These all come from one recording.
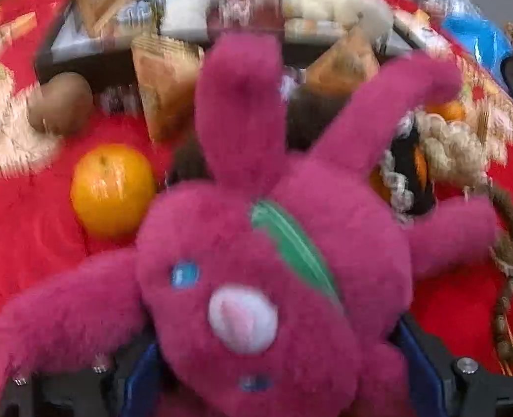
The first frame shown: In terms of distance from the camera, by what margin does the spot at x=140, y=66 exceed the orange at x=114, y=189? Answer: About 30 millimetres
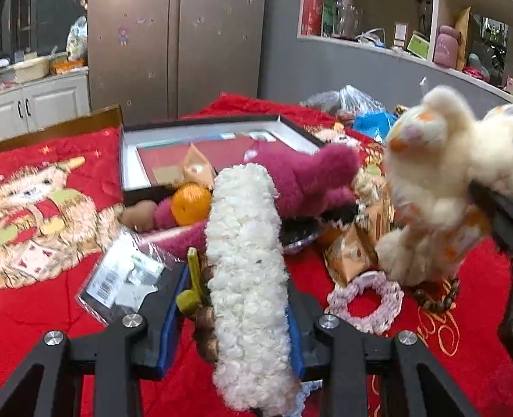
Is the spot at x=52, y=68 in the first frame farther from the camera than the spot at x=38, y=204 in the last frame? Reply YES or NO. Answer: NO
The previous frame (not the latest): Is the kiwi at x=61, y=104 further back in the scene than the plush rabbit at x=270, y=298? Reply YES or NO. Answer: YES
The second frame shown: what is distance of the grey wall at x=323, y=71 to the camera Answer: About 1047 millimetres
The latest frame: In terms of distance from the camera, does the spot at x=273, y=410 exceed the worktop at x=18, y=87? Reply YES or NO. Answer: NO
